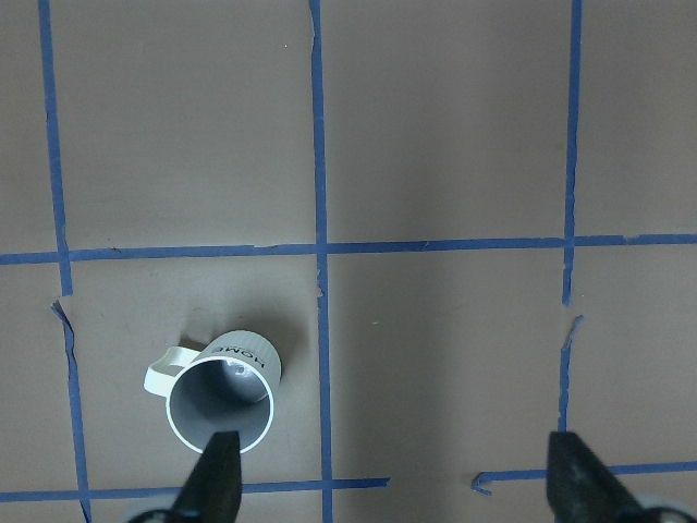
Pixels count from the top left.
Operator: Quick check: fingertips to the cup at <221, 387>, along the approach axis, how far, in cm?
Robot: 32.3 centimetres
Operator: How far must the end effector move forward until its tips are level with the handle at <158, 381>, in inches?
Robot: 9.7 inches
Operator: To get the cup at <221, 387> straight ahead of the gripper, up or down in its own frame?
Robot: Down
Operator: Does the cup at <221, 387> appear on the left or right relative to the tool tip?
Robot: Left
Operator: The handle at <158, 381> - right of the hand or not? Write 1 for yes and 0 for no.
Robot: 0
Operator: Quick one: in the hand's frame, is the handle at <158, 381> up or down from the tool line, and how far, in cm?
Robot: 6.8 centimetres down
